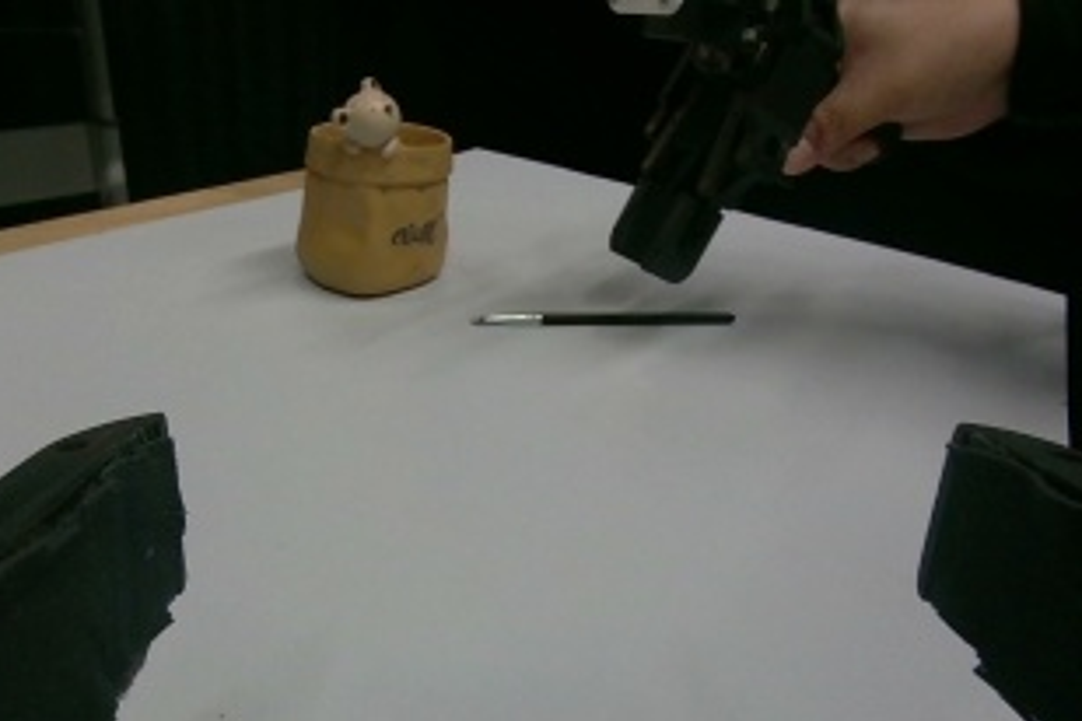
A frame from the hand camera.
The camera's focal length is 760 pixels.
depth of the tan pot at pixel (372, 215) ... 385 mm
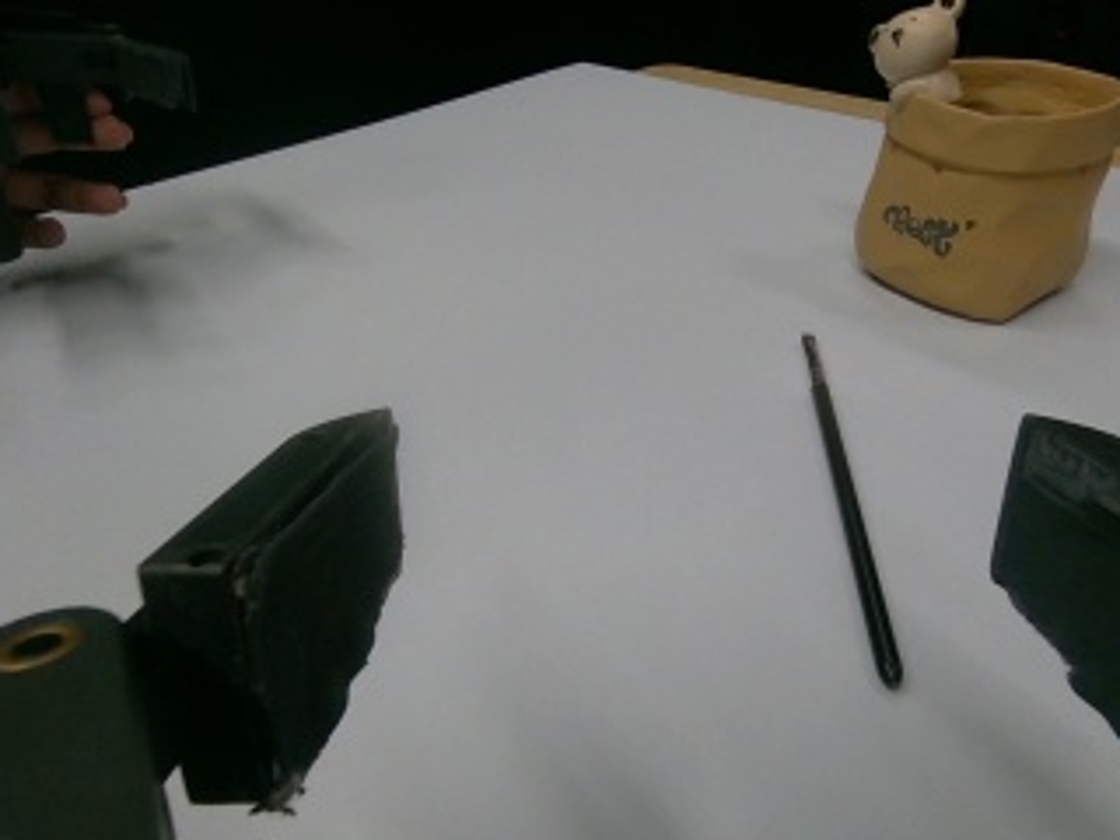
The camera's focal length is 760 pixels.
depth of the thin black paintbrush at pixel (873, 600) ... 188 mm
